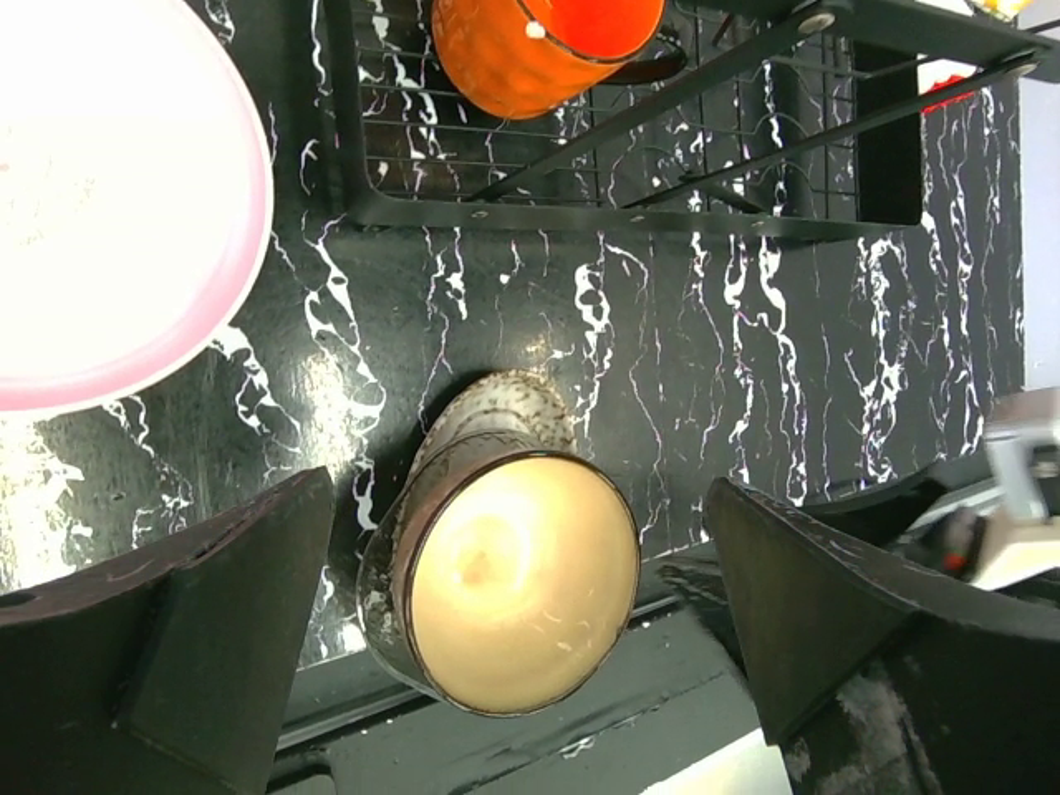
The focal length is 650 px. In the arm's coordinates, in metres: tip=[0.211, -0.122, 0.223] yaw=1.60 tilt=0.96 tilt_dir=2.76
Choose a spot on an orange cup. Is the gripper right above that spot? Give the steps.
Orange cup: at (517, 57)
Where the gripper would land: (322, 432)
Gap right in the picture: about 0.064 m
Gap up in the picture: about 0.170 m
Picture right, in the arm's axes = (cos(yaw), sin(yaw)) = (cos(1.60), sin(1.60)) = (-0.029, 1.000)
Picture up, in the arm's axes = (-sin(yaw), cos(yaw)) = (-1.000, -0.029)
Move = gap right * picture right + gap up * picture up = 0.064 * (-0.029, 1.000) + 0.170 * (-1.000, -0.029) = (-0.172, 0.059) m
New position = tip + move = (0.211, -0.122) + (-0.172, 0.059) = (0.039, -0.063) m
Distance to move = sqrt((-0.172)^2 + 0.059^2) = 0.182 m
Lined up (within 0.02 m)? 0.182 >= 0.02, so no
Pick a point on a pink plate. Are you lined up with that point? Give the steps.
Pink plate: at (138, 173)
Where the gripper would land: (322, 432)
Gap right in the picture: about -0.083 m
Gap up in the picture: about 0.117 m
Picture right, in the arm's axes = (cos(yaw), sin(yaw)) = (cos(1.60), sin(1.60)) = (-0.029, 1.000)
Picture up, in the arm's axes = (-sin(yaw), cos(yaw)) = (-1.000, -0.029)
Move = gap right * picture right + gap up * picture up = -0.083 * (-0.029, 1.000) + 0.117 * (-1.000, -0.029) = (-0.115, -0.086) m
New position = tip + move = (0.211, -0.122) + (-0.115, -0.086) = (0.096, -0.208) m
Distance to move = sqrt((-0.115)^2 + (-0.086)^2) = 0.144 m
Lined up (within 0.02 m)? 0.144 >= 0.02, so no
